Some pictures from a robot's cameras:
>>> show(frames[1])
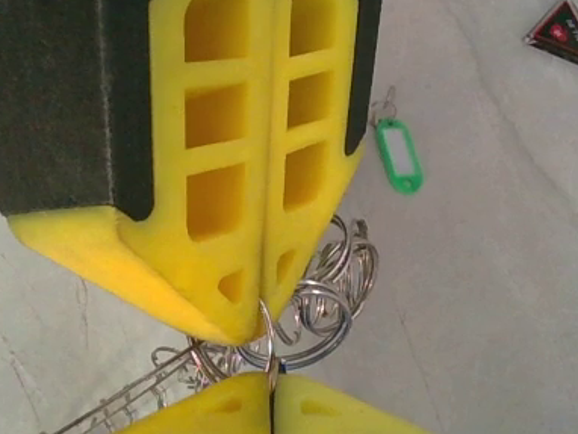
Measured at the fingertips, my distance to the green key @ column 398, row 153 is 27.8 cm.
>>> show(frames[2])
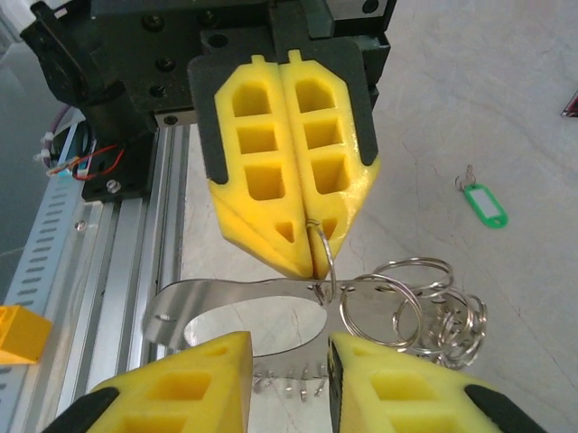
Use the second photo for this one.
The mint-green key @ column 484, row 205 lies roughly 28.3 cm from the fingertips.
